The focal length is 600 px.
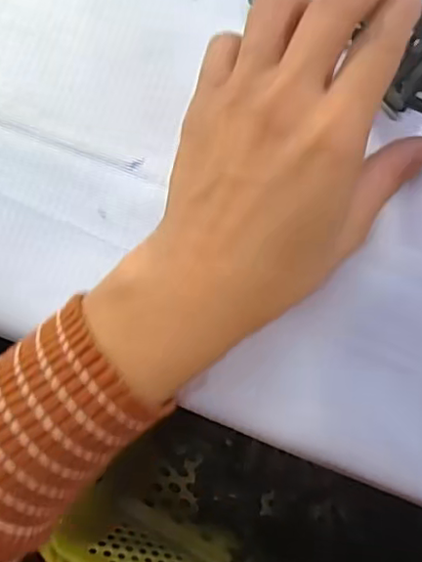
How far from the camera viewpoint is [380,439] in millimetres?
247

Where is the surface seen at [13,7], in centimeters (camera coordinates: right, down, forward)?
(-9.5, -13.3, 29.7)

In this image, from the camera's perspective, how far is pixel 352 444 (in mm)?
249

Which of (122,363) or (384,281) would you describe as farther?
(384,281)

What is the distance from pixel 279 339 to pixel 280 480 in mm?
213

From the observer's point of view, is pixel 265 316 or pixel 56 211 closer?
pixel 265 316

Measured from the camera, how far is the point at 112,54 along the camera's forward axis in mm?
287

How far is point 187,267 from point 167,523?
302 millimetres

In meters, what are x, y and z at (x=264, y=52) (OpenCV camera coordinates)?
(0.018, -0.078, 0.203)

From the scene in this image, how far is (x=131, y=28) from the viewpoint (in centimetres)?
28.6

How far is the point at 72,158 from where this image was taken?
285 mm

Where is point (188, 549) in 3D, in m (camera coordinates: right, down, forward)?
(-0.015, 0.193, 0.439)

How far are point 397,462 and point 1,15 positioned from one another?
0.905ft

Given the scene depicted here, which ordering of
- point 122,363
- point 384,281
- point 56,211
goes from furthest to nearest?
point 56,211 > point 384,281 > point 122,363

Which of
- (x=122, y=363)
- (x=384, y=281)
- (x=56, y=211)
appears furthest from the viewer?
(x=56, y=211)

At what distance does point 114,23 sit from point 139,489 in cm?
32.1

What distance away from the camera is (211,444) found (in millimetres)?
451

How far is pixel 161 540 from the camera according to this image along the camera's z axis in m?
0.442

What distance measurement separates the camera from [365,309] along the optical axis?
25.1 cm

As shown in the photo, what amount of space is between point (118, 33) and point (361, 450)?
0.219 metres

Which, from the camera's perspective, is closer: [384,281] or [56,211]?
[384,281]

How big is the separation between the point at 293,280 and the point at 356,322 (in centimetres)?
6.2

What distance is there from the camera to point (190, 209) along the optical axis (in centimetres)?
20.7
